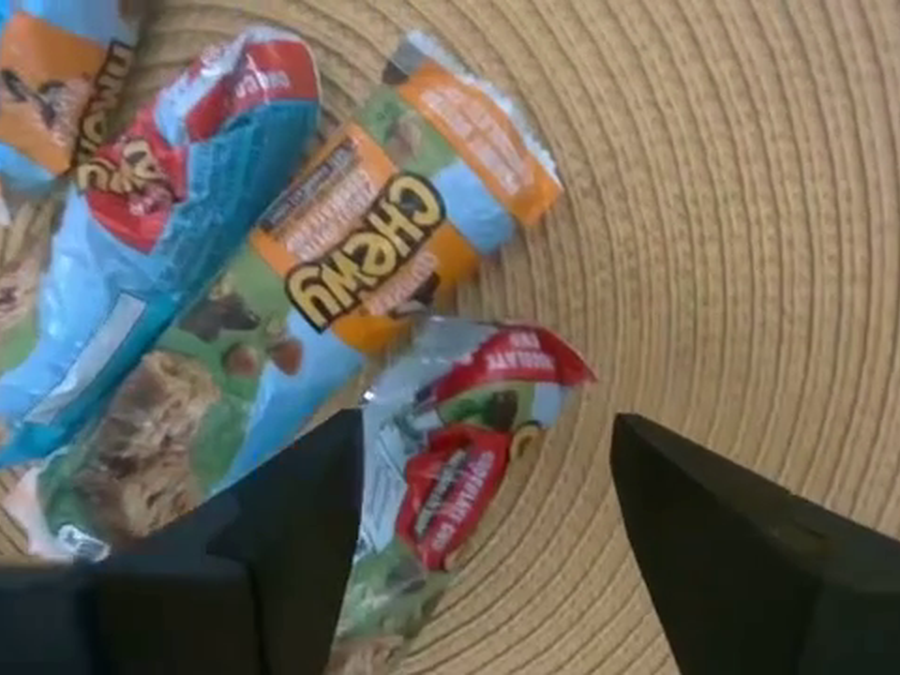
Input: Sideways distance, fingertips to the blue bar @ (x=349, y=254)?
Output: It comes to 26 millimeters to the left.
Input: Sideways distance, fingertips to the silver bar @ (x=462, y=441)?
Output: It comes to 5 millimeters to the left.
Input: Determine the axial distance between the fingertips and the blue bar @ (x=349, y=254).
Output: About 14 millimeters.
